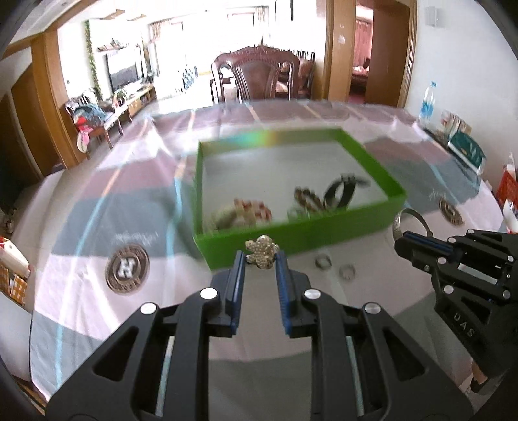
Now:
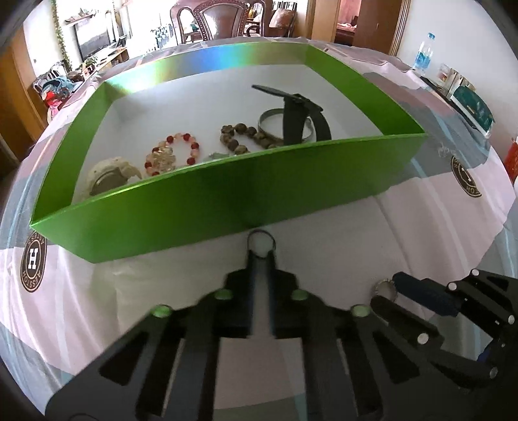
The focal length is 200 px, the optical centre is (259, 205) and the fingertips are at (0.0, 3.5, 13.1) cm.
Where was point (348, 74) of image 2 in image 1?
[362, 152]
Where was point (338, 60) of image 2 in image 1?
[356, 140]
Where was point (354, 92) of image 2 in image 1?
[367, 167]
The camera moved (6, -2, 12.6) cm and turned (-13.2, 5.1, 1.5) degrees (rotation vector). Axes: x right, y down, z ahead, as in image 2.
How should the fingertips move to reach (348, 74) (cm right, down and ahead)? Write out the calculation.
Same point in image 1: (362, 152)
Lens distortion: too large to triangulate
Estimated depth ≈ 15.9 cm
Right of the camera ≈ 9.2 cm
Down from the camera ≈ -13.6 cm
Offset = (right, down, depth) − fingertips = (9.2, -13.6, 15.9) − (0.0, 3.5, 13.1) = (9.2, -17.1, 2.8) cm
If I closed now, would that point be between the fingertips? no
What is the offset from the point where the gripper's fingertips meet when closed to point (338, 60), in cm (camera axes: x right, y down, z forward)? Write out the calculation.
Same point in image 1: (356, 140)
Lens distortion: too large to triangulate
Estimated depth ≈ 16.2 cm
Right of the camera ≈ 8.6 cm
Down from the camera ≈ -15.8 cm
Offset = (right, down, depth) − fingertips = (8.6, -15.8, 16.2) − (0.0, 3.5, 13.1) = (8.6, -19.3, 3.1) cm
If I closed now, would that point be between the fingertips? no
